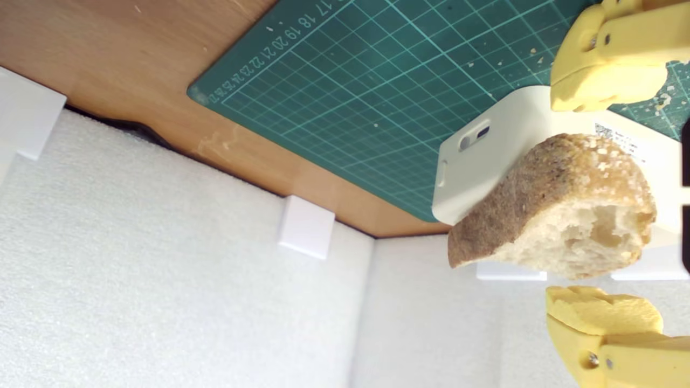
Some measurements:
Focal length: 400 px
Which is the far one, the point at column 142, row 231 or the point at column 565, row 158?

Comparing the point at column 142, row 231 with the point at column 565, row 158, the object at greater depth is the point at column 142, row 231.

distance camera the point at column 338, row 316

The z-distance from the camera to the point at column 338, row 316 is 558 mm.

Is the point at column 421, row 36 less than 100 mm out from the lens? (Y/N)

N.

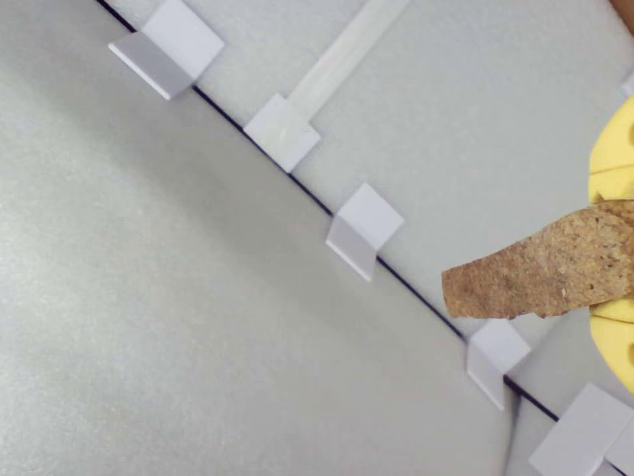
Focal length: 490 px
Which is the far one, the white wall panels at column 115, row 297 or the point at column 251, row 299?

Comparing the white wall panels at column 115, row 297 with the point at column 251, row 299, the object at greater depth is the point at column 251, row 299.

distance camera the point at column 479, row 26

The z-distance from the camera to the point at column 479, row 26 is 617 mm.

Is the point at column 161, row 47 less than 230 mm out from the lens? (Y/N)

N.

